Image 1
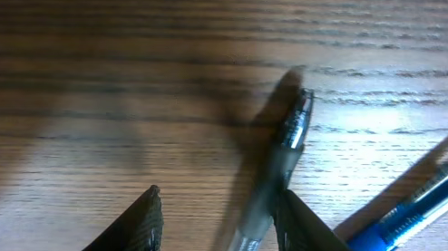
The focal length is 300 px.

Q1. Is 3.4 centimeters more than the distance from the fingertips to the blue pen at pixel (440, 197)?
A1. No

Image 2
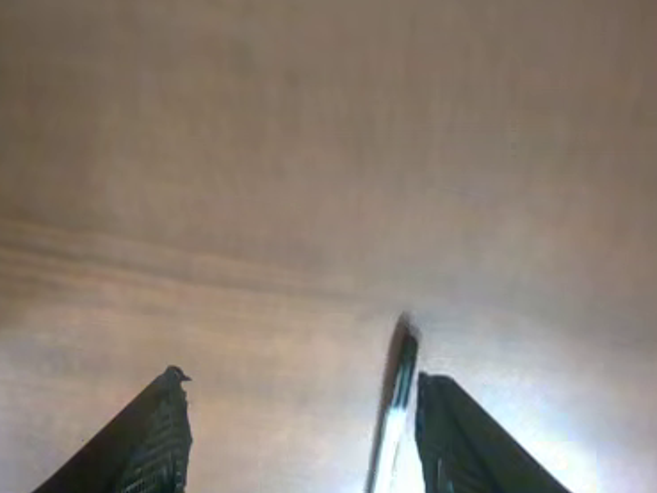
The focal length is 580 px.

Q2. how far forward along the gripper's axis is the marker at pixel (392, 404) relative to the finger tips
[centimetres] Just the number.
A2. 20.5

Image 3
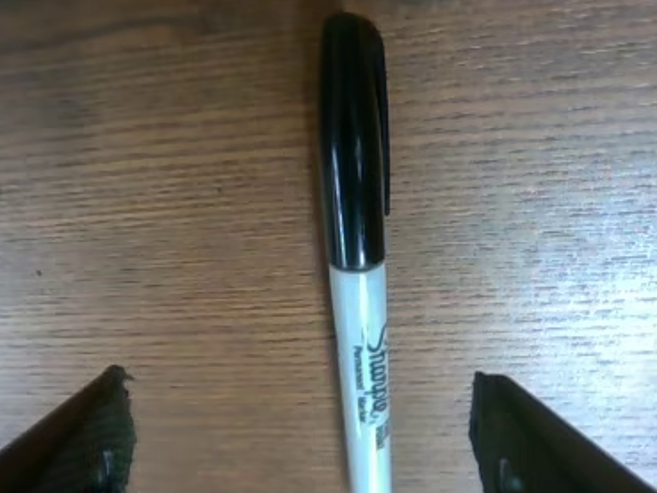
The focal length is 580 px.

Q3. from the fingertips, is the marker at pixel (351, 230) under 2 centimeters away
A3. No

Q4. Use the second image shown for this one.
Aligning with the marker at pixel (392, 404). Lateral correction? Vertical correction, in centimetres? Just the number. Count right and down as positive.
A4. [5.3, 20.5]

